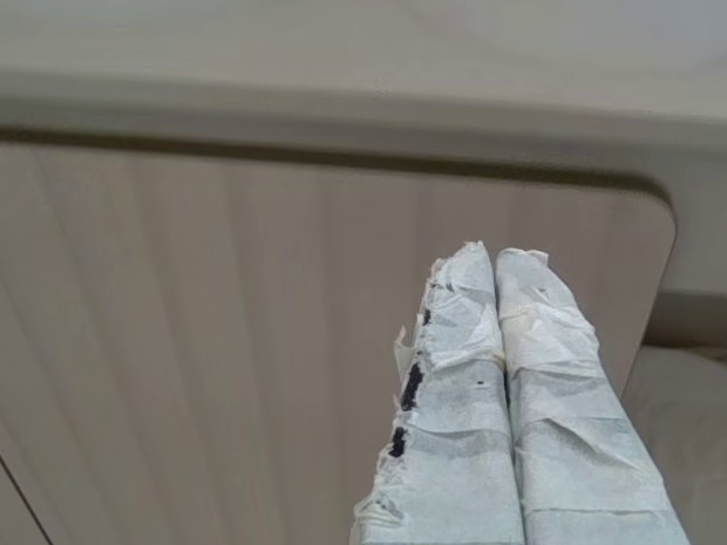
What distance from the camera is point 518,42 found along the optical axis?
1.177ft

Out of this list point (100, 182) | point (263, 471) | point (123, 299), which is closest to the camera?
point (100, 182)

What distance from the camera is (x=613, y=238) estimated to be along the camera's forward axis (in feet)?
1.140

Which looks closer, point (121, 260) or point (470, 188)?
point (470, 188)

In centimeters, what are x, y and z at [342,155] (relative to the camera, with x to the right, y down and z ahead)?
(-0.8, -5.2, 34.8)

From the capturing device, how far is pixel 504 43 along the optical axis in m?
0.359

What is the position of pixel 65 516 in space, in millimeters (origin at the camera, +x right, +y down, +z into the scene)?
(-217, 179, 571)

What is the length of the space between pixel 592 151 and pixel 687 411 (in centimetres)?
48.3

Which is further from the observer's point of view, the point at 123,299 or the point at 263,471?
the point at 263,471

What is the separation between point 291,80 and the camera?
33.3 cm

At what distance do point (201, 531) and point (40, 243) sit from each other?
0.267 m

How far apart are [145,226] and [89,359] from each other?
0.367ft

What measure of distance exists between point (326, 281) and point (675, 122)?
0.179 meters

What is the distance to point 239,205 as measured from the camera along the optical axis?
0.365m

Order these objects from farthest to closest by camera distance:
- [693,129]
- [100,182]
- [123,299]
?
[123,299]
[100,182]
[693,129]

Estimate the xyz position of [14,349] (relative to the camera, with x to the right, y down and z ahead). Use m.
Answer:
(-0.197, 0.045, 0.453)

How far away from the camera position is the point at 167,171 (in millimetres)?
358

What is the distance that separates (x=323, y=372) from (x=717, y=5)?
0.289 m

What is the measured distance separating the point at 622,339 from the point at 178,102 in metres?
0.242

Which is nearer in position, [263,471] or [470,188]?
[470,188]

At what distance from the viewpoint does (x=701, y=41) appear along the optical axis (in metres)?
0.364

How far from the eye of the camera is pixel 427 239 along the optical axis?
0.362 meters

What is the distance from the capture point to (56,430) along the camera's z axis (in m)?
0.501
